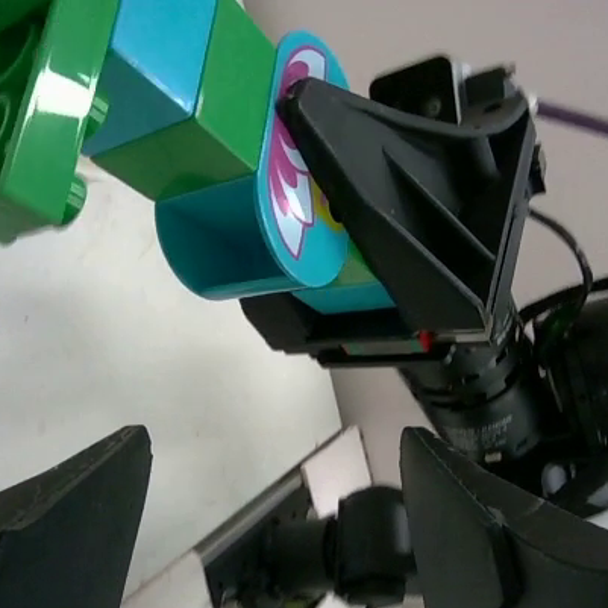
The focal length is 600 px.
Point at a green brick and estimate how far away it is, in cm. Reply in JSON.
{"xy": [208, 150], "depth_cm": 11.8}
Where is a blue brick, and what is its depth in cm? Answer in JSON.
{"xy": [158, 44], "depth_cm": 10.2}
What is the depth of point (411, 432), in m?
0.139
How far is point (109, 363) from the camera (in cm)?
38.1
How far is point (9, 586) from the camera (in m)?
0.077
